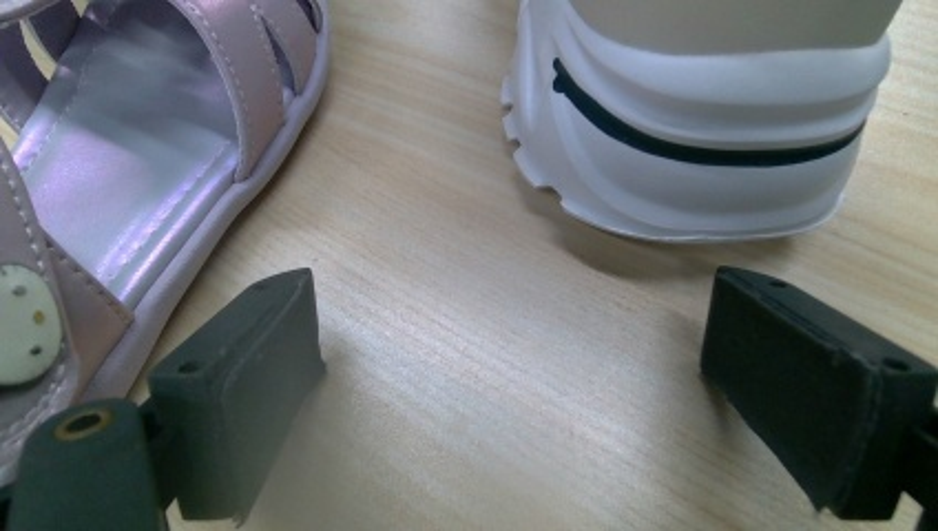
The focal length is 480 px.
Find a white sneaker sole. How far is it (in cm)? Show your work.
Pixel: (709, 122)
Opposite edges: (676, 238), (698, 55)
Apparent span = sqrt((698 - 676)**2 + (238 - 55)**2) = 184 px
Real span ~ 3.6 cm
Distance = focal length * real span / apparent span = 480 * 3.6 / 184 = 9.4 cm
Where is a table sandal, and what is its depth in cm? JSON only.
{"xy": [133, 167], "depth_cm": 11.3}
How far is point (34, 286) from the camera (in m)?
0.066
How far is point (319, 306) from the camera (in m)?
0.110
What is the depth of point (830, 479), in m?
0.062
